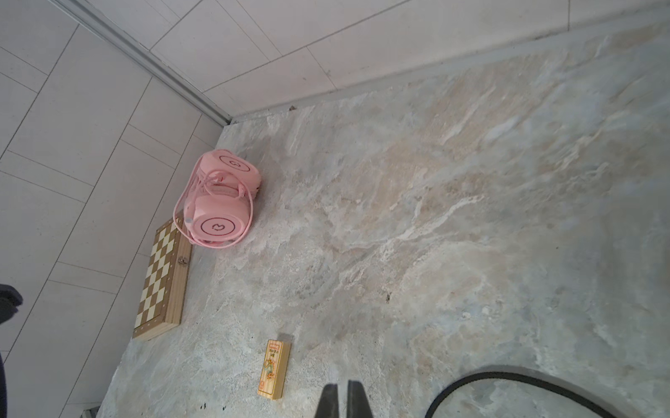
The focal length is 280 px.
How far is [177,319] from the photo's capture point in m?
0.520

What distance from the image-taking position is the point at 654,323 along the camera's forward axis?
0.558 feet

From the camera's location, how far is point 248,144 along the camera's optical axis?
636mm

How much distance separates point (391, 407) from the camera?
242 mm

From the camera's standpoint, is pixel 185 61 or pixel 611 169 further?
pixel 185 61

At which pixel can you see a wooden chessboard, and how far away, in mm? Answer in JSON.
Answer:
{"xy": [163, 281], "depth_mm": 560}

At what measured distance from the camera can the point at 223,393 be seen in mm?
380

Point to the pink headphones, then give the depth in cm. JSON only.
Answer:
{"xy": [220, 203], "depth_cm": 44.1}

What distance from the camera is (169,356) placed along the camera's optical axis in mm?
499

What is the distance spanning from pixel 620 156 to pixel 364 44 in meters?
0.336

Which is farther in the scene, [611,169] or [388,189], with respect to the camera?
[388,189]

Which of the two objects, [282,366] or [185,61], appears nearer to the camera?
[282,366]

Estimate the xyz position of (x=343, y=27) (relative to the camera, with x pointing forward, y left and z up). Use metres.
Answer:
(0.425, -0.013, 0.237)

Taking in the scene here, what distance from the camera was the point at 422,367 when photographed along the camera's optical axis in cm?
24.1

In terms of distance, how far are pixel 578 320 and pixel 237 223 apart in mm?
442

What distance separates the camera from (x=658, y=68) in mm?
232

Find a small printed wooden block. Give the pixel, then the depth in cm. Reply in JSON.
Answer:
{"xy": [274, 368], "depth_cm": 32.4}

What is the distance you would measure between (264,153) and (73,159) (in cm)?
39.6

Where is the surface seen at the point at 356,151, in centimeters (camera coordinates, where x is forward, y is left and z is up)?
(41.1, -3.1, 7.3)

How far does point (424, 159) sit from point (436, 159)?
1.5cm

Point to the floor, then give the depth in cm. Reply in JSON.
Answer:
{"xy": [509, 303], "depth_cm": 22.2}
